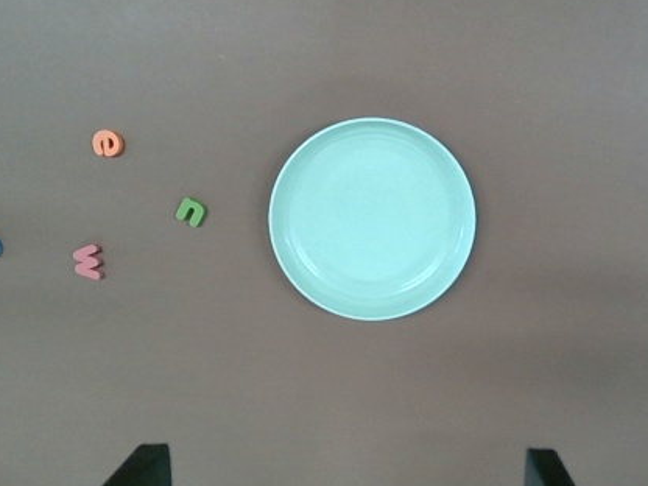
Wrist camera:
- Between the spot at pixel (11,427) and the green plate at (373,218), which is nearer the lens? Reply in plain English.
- The green plate at (373,218) is closer to the camera.
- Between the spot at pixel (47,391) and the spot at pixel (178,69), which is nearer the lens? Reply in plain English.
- The spot at pixel (178,69) is closer to the camera.
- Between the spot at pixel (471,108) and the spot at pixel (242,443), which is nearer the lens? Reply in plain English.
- The spot at pixel (471,108) is closer to the camera.
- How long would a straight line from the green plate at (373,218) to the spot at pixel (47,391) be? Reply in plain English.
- Roughly 15.6 inches in a straight line.
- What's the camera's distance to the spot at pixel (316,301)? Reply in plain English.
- That's 23.7 inches.
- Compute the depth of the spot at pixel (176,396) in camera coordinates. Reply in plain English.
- About 26.2 inches from the camera.
